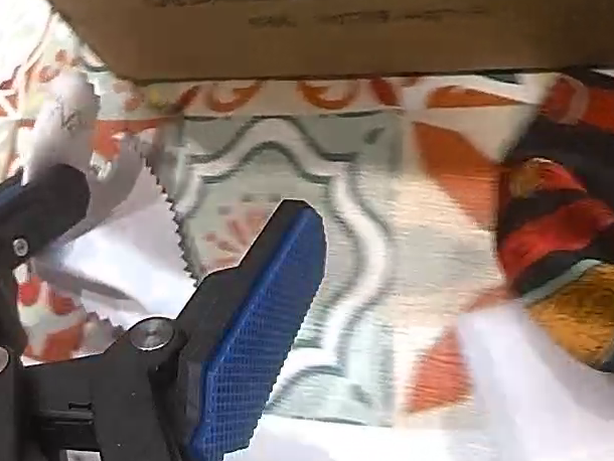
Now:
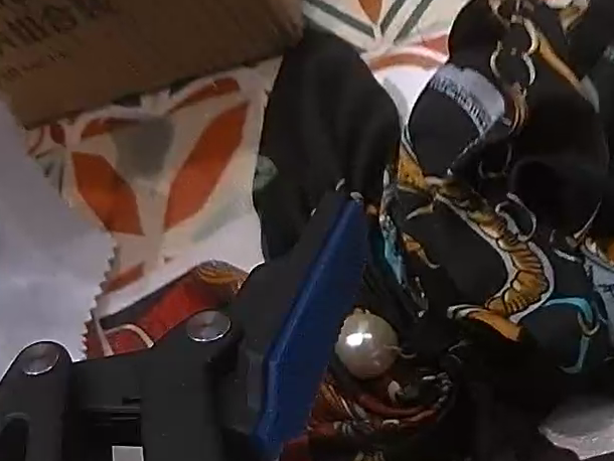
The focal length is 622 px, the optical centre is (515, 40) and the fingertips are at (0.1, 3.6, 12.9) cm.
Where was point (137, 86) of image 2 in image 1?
[518, 62]
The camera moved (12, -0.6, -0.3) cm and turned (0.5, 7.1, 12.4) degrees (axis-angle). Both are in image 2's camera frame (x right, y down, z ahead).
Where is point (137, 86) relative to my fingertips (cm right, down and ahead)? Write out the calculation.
In image 1: (518, 62)
Lens distortion: too large to triangulate
Depth by eye: about 19.5 cm
Right of the camera: about -13.7 cm
Down from the camera: about 1.7 cm
Offset = (right, down, depth) - fingertips = (-13.7, 1.7, 19.5) - (0.1, 3.6, 12.9) = (-13.8, -1.9, 6.6) cm
Would the fingertips close on that exact spot? no
